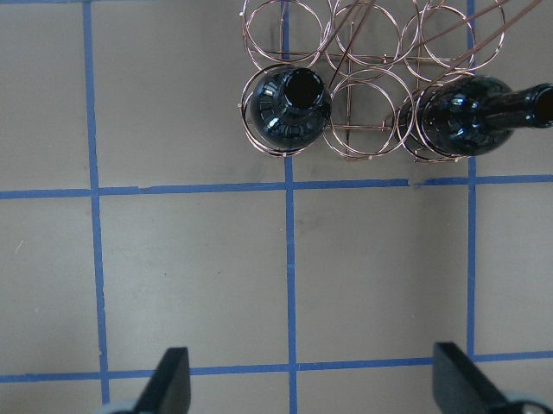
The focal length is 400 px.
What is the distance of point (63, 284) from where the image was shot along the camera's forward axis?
1.667 feet

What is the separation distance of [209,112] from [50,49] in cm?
20.8

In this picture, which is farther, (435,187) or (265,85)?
(435,187)

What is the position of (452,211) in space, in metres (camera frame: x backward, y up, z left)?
(-0.522, -0.010, -0.223)

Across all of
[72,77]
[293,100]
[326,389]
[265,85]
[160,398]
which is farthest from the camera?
[326,389]

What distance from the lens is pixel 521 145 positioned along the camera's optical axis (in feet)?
1.71

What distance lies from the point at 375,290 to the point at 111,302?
34.2 centimetres

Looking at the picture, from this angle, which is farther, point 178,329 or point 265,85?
point 178,329

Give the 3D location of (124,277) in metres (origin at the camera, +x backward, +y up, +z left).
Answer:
(-0.511, -0.094, 0.201)

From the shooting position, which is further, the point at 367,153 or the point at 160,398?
the point at 367,153

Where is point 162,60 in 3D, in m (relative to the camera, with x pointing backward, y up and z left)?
(-0.494, 0.178, 0.148)

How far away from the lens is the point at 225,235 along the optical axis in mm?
512

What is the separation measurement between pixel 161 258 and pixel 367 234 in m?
0.27

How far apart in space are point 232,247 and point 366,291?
18.5 centimetres

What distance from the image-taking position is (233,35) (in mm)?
496

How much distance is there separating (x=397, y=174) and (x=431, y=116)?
0.476 feet

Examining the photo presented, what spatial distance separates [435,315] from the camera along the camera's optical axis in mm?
531

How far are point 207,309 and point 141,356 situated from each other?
0.11 meters

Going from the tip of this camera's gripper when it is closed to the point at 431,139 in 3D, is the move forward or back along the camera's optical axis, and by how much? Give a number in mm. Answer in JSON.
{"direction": "forward", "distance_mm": 226}

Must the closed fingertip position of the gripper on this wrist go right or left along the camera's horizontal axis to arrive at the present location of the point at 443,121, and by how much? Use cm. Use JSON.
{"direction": "right", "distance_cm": 13.5}

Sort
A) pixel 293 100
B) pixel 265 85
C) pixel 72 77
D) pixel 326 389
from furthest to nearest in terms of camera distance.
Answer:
pixel 326 389
pixel 72 77
pixel 265 85
pixel 293 100

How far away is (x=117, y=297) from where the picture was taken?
1.681 feet

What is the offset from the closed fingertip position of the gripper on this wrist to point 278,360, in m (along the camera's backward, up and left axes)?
(-0.367, -0.147, 0.015)

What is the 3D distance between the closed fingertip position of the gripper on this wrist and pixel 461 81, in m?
0.31

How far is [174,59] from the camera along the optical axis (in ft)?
1.62

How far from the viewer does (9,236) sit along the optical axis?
501mm

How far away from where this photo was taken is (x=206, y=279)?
1.691 ft
